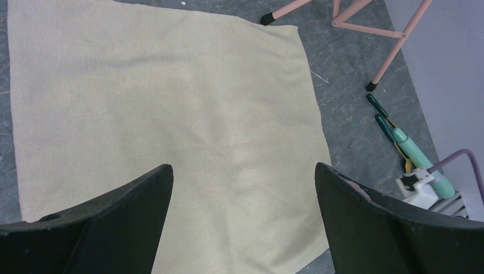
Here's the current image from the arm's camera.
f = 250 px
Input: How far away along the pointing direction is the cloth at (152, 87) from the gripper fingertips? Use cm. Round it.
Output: Approx. 22cm.
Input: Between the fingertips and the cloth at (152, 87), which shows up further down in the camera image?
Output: The fingertips.
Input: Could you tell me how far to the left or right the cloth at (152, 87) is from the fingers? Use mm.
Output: Left 141mm.
